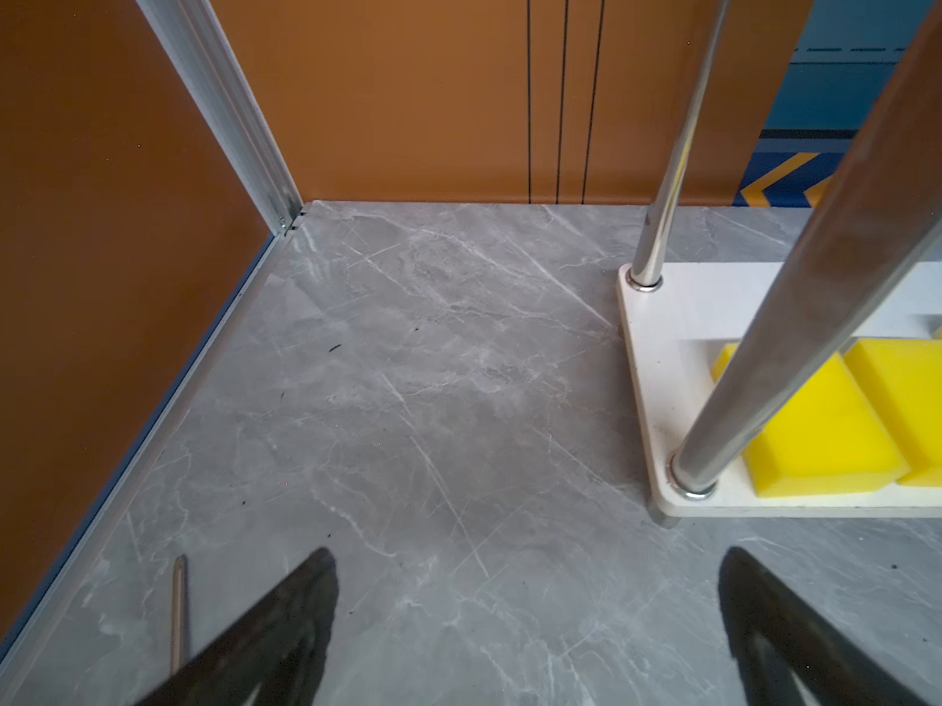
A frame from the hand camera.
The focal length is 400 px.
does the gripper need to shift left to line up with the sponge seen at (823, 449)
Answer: No
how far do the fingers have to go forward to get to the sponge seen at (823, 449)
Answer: ~4.1 inches
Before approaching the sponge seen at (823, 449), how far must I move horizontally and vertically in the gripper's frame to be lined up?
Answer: Right 6.4 inches / down 2.2 inches
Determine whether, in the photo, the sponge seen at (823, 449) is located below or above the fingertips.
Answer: Above
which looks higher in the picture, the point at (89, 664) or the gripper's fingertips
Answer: The gripper's fingertips
